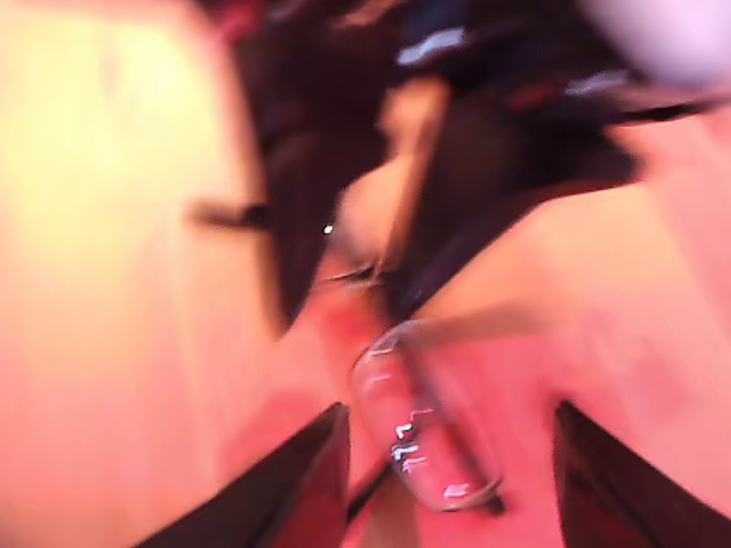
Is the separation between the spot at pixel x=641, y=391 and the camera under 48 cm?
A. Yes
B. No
A.
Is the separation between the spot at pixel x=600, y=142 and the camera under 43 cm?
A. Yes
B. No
A.
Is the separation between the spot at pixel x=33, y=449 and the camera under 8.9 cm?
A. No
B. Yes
A.
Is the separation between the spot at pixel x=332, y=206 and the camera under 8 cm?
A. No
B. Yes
A.
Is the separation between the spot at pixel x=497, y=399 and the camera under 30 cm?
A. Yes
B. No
A.
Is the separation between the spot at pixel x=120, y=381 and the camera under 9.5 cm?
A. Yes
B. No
B.
